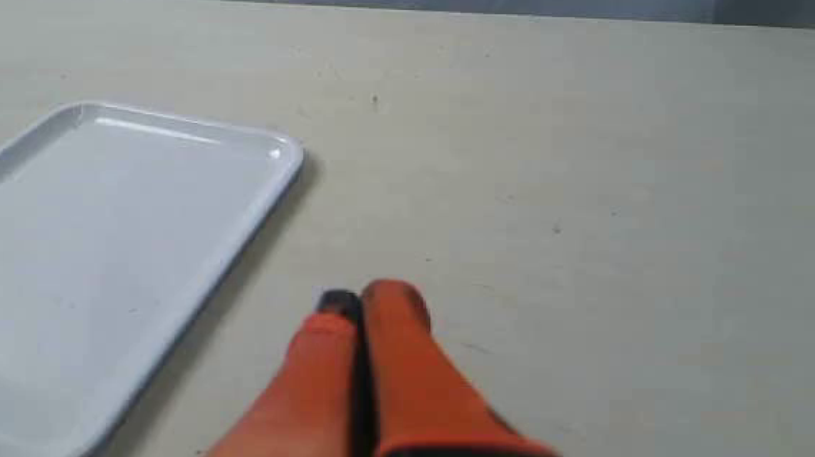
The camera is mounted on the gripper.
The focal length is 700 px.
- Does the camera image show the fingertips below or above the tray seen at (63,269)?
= Below.
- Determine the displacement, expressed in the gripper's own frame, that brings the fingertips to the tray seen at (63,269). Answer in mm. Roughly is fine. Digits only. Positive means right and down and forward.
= (-159, 121, 242)
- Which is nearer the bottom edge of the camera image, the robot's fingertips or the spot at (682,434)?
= The spot at (682,434).
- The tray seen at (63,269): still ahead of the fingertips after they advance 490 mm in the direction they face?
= No.
